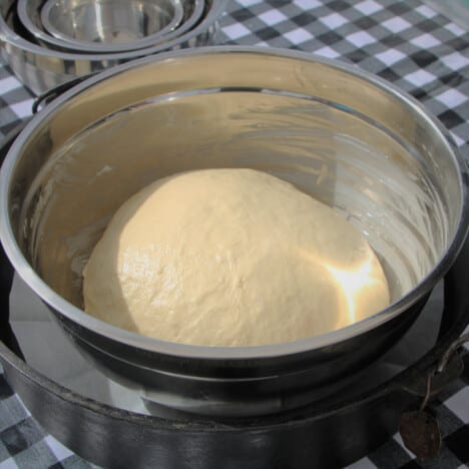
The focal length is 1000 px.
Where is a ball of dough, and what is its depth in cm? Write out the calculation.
Location: (230, 263)
Edge pixels: (89, 260), (381, 269)
Size in pixels = √((381 − 89)² + (269 − 260)²) = 292 px
Real size ≈ 18.0 cm
Distance from the camera = focal length × real size / size in pixels = 1000 × 18.0 / 292 = 61.6 cm
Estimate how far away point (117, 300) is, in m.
0.62
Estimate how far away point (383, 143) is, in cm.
66.5
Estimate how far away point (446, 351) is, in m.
0.54
